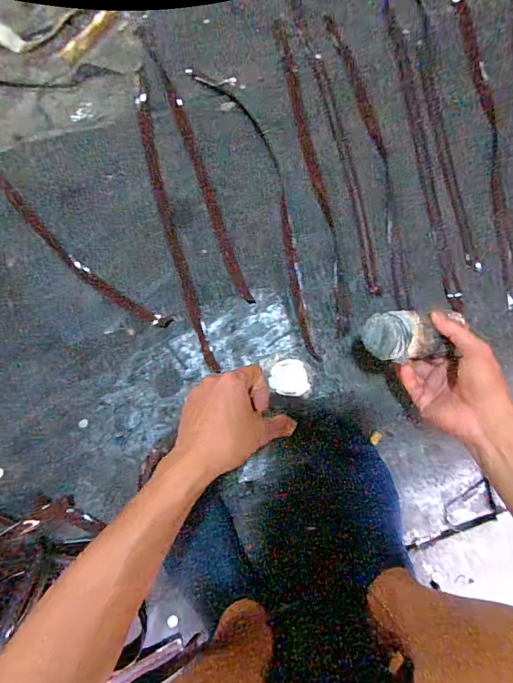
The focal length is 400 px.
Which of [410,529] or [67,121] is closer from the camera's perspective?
[410,529]

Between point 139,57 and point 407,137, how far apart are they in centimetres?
42.2

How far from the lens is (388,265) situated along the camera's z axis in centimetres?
54.8

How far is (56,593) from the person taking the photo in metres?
0.293

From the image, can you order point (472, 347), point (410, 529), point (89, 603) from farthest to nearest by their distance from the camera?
1. point (410, 529)
2. point (472, 347)
3. point (89, 603)

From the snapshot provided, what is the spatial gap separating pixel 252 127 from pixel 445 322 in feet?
1.277

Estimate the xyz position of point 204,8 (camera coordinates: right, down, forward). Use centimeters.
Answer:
(-8.1, -51.8, 61.8)

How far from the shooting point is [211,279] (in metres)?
0.553

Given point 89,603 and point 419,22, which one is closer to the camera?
point 89,603

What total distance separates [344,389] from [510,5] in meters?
0.607

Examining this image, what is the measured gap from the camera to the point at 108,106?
2.010 ft

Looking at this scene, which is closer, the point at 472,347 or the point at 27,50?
the point at 472,347

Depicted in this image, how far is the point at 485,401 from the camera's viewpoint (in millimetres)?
401

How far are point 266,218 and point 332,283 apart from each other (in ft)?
0.428

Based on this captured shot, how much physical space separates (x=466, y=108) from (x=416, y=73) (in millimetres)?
90

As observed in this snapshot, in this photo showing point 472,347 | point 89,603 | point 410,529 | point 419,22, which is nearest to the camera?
point 89,603

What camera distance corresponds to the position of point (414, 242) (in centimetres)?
55.3

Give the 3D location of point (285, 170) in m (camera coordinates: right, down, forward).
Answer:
(0.041, -0.244, 0.567)

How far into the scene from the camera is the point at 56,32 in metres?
0.635

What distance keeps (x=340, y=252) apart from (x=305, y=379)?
18.7cm

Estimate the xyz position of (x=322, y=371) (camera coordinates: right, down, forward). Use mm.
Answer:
(91, 41, 546)

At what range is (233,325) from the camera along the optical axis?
54.6cm

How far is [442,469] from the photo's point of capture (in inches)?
20.89
